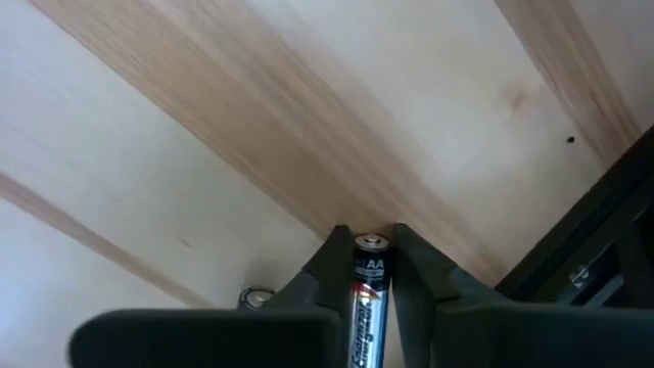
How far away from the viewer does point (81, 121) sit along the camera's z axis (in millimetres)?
84

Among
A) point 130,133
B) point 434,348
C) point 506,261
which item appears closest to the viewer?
point 434,348

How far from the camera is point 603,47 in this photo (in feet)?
0.326

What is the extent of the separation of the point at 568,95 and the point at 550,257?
0.055 meters

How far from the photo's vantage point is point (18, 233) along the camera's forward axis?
0.091m

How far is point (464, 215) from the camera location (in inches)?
4.37

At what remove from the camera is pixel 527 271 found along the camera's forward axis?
0.117 metres

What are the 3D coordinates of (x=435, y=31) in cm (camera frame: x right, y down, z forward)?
(2.9, -4.3, 9.0)

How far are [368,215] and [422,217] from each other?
0.019 m

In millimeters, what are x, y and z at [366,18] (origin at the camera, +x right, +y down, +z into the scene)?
(9, -44, 87)

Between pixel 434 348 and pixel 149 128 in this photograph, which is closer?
pixel 434 348

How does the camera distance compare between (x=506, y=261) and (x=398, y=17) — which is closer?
(x=398, y=17)

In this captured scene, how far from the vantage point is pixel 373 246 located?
9.5 centimetres

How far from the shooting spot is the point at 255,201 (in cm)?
9.8

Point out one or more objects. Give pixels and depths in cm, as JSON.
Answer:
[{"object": "AA battery", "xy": [365, 296], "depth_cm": 9.4}]

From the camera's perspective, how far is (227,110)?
0.292ft

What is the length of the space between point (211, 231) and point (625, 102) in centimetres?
13.9

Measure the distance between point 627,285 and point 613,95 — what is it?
6.1cm
